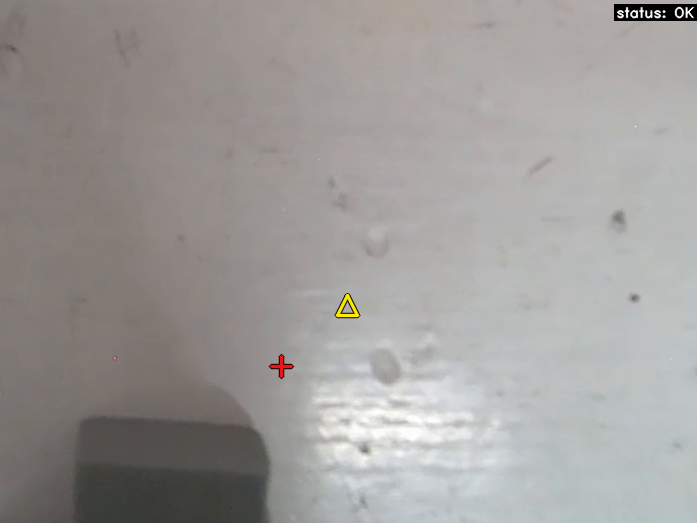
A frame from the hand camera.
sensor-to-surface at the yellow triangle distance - 8 cm
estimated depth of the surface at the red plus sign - 8 cm
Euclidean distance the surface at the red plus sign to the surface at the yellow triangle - 1 cm
